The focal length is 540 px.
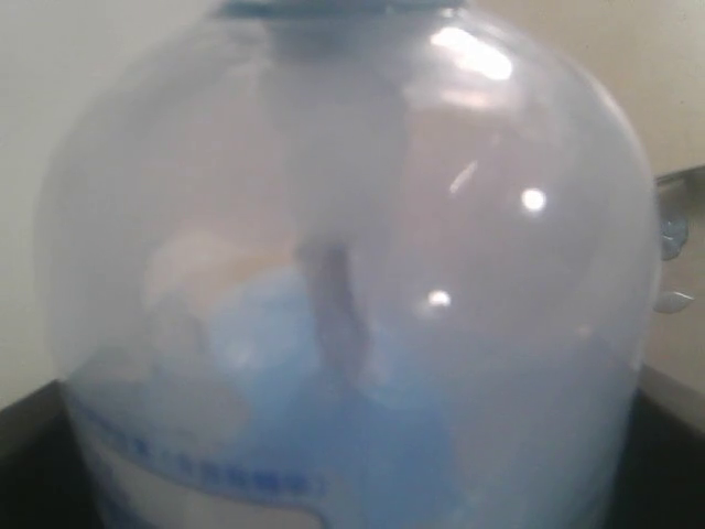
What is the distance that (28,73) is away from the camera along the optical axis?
317 millimetres

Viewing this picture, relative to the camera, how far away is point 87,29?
342 millimetres

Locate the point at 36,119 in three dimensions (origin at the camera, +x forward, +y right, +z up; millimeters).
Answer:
(322, -184, 71)

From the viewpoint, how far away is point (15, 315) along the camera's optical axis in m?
0.318

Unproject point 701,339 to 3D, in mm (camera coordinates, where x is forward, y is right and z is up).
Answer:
(219, 140, -40)

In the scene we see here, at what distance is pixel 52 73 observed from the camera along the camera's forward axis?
327mm

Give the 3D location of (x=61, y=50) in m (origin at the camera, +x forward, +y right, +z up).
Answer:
(0.330, -0.174, 0.114)

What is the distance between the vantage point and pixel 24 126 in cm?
31.8

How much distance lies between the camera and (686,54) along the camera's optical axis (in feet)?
1.133

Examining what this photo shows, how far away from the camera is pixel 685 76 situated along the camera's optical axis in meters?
0.334

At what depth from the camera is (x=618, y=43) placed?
0.381m

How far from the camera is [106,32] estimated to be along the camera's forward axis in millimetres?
350
